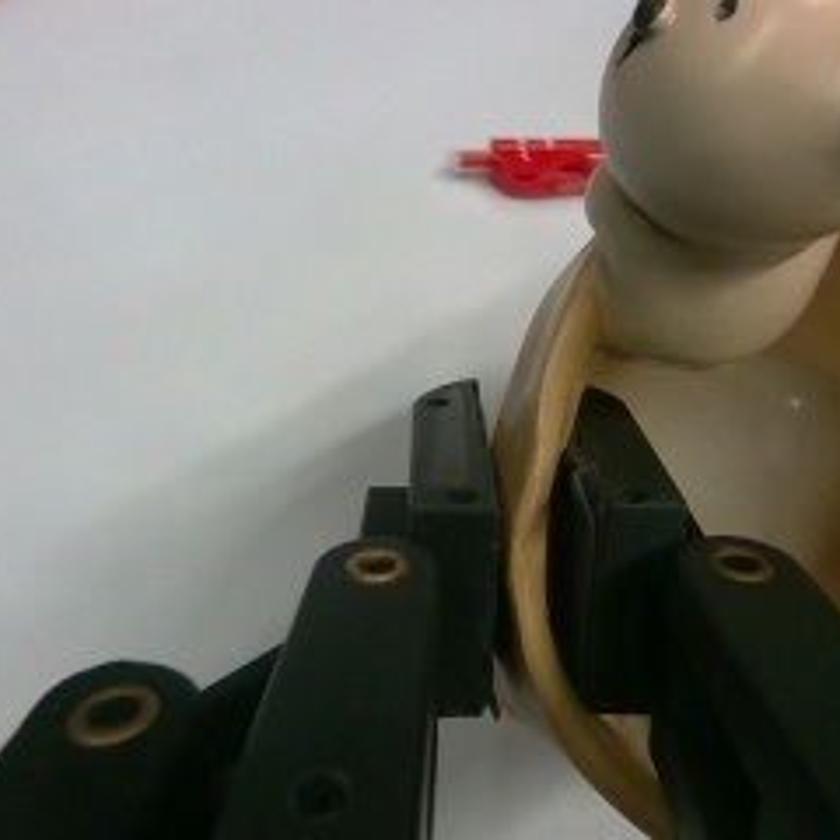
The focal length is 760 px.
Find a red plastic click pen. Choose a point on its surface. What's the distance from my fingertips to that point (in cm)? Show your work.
Where the fingertips would meet: at (505, 471), depth ~ 11.4 cm
Red plastic click pen: at (540, 166), depth ~ 21.3 cm
Forward = object depth - fingertip depth = 21.3 - 11.4 = 9.9 cm
Right of the fingertips ~ 1.8 cm
Down from the fingertips ~ -7.9 cm
Total distance = sqrt(forward**2 + right**2 + down**2) = sqrt(9.9**2 + 1.8**2 + (-7.9)**2) = 12.8 cm
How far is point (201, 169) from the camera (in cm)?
22.0
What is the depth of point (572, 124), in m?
0.23
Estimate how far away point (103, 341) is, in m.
0.19
